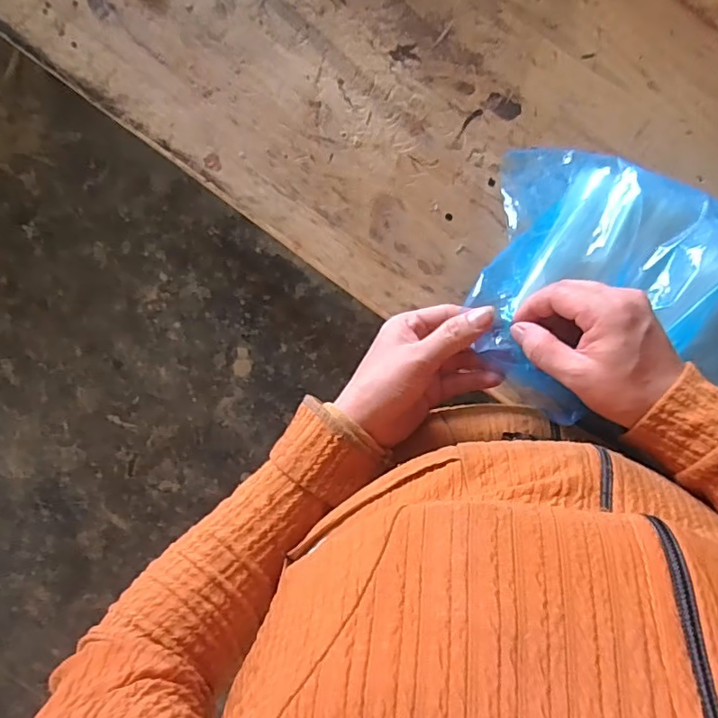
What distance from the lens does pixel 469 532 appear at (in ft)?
0.591

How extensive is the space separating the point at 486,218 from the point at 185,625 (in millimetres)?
366

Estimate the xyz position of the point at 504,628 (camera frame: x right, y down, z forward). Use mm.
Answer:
(43, 79, 149)

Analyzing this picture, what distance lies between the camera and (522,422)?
38.6cm

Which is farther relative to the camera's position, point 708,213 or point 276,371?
point 276,371

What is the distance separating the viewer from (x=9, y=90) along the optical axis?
1.300m

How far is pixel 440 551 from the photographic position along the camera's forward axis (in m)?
0.174

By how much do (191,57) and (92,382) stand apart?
108.2 centimetres

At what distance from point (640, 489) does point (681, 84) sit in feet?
1.091

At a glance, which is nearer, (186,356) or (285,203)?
(285,203)

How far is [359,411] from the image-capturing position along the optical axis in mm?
346

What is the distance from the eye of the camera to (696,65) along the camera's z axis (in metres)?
0.423

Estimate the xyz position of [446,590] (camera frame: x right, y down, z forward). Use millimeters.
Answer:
(27, 72, 161)

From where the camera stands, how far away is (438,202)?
44.5cm

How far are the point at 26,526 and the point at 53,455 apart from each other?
0.610 ft

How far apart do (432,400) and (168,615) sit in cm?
22.3

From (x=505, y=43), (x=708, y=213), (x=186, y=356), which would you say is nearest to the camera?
(x=708, y=213)

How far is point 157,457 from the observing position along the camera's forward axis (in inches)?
52.24

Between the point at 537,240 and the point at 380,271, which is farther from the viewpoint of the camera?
the point at 380,271

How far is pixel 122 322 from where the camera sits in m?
1.344

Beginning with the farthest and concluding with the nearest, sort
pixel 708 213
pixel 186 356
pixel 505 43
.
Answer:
pixel 186 356 → pixel 505 43 → pixel 708 213

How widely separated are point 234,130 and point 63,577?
54.38 inches

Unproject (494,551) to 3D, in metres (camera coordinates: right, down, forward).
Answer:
(0.045, 0.065, 0.173)
